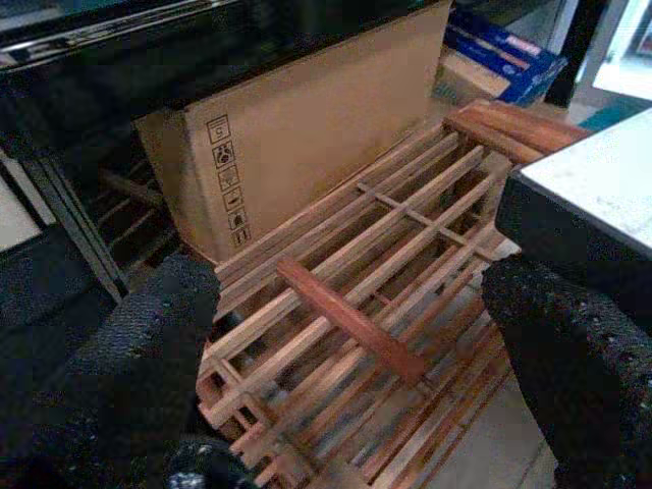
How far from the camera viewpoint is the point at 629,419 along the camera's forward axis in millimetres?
61

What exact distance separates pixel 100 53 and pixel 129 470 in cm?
30.1

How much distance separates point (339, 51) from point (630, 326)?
0.458 metres

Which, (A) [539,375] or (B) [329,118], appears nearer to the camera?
(A) [539,375]

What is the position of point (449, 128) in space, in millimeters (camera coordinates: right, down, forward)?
(160, -144, 534)

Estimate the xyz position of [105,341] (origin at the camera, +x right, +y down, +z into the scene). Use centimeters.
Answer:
(-3.6, 1.7, 6.8)

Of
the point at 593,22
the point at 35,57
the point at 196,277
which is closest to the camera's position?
the point at 196,277

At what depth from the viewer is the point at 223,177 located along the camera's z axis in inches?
17.15

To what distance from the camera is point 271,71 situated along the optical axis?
408mm

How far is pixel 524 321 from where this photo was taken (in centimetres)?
8.6

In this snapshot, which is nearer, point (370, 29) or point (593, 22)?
point (370, 29)

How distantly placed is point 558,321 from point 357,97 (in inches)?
19.52

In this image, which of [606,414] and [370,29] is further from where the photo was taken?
[370,29]

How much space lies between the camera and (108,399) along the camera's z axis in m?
0.061

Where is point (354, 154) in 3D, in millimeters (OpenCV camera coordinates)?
(39, -120, 578)

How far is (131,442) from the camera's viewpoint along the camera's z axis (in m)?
0.066

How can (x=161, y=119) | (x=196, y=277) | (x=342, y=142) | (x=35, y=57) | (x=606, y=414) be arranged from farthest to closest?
(x=342, y=142), (x=161, y=119), (x=35, y=57), (x=196, y=277), (x=606, y=414)

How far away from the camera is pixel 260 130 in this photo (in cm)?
44.1

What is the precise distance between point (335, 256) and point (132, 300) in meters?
0.343

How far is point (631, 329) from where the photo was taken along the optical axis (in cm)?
6.6

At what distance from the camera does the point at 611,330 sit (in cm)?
6.7

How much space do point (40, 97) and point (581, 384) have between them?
33.1 centimetres

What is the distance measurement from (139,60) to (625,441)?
0.343 metres
